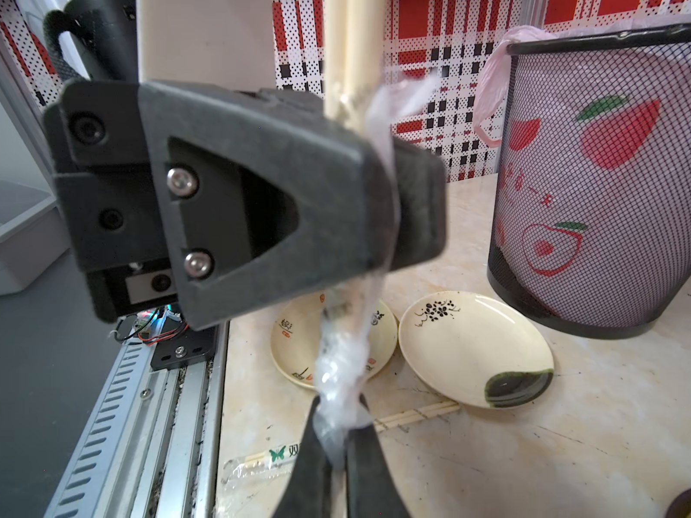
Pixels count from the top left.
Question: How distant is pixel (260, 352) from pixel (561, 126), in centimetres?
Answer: It comes to 37.7 cm.

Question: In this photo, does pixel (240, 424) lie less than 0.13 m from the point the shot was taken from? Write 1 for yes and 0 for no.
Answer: 0

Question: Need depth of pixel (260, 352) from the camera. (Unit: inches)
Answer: I'd estimate 13.8 in.

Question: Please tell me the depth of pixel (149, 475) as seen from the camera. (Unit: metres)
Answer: It's roughly 0.247 m from the lens.

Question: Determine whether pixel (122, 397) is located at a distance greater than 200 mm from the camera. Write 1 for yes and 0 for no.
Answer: 1

